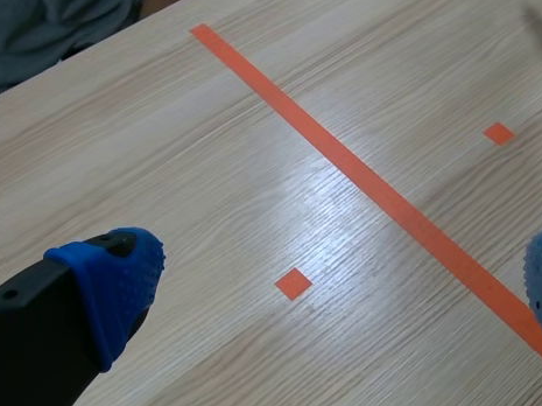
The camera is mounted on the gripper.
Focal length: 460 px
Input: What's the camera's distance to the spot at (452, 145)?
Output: approx. 38.1 centimetres
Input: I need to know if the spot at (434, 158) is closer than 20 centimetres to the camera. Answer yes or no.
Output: no
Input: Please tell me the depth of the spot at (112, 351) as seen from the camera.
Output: approx. 9.4 centimetres
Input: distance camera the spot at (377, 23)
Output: approx. 49.1 centimetres
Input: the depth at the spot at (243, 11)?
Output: approx. 54.4 centimetres
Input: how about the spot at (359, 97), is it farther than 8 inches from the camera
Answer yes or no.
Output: yes
